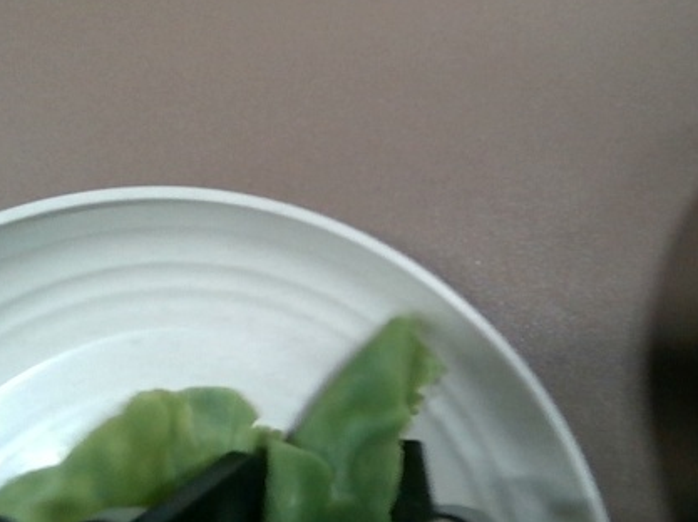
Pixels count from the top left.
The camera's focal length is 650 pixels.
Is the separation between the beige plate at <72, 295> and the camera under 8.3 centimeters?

nope

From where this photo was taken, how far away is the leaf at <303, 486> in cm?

approximately 13.6 centimeters

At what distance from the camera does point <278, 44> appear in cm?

approximately 18.1 centimeters

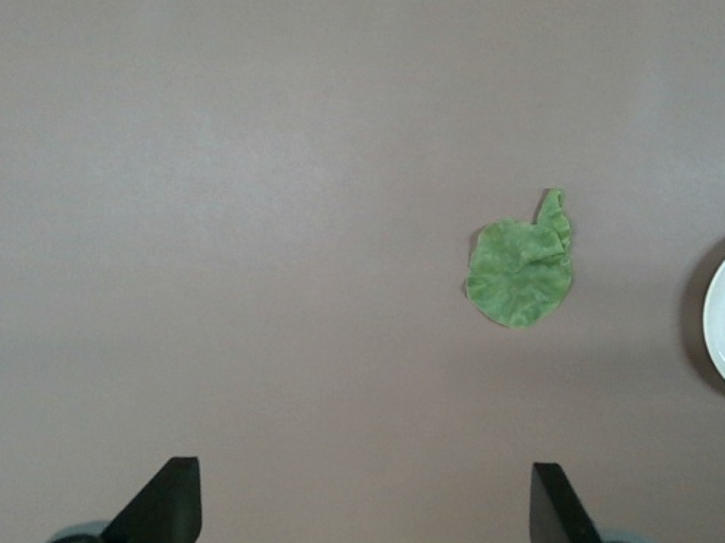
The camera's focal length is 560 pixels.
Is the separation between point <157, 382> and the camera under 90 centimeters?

yep

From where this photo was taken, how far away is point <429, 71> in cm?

approximately 57.9 centimeters

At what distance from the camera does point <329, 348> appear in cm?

approximately 61.0 centimeters

